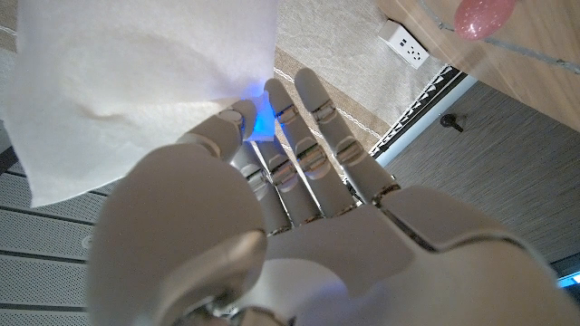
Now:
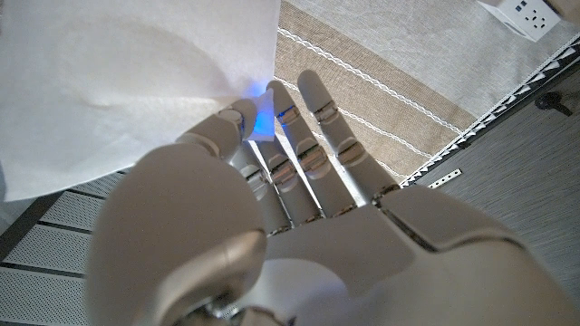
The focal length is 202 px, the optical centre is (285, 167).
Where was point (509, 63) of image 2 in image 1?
[406, 84]
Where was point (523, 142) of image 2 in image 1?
[435, 152]
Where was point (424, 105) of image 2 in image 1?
[351, 114]
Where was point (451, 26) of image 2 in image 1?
[363, 52]
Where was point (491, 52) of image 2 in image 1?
[393, 75]
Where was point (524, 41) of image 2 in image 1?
[411, 68]
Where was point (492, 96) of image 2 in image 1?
[398, 109]
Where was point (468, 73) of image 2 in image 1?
[380, 90]
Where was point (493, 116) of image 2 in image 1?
[400, 124]
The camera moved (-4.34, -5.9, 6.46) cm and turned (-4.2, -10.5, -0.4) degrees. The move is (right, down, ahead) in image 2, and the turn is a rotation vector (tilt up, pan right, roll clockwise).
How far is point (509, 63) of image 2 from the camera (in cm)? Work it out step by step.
Match in image 1: (406, 84)
Lens distortion: small, but non-square pixels can throw off triangulation
Depth ≈ 52.3 cm
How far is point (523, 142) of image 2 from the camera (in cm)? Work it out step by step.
Match in image 1: (435, 152)
Lens distortion: small
Without the rotation = (435, 152) rotated by (4.2, 10.5, 0.4) degrees = (504, 134)
Disparity in x = 504 − 523 = -19 px
Pixels from centre = 504 − 285 = 219 px
Depth = (focal length × move right − pixels from centre × move ahead) ÷ disparity = (202 × (-4.34) − 219 × 6.46) ÷ (-19) = (-876.68 − 1414.74) ÷ (-19) = -2291.42 ÷ (-19) = 120.6 cm
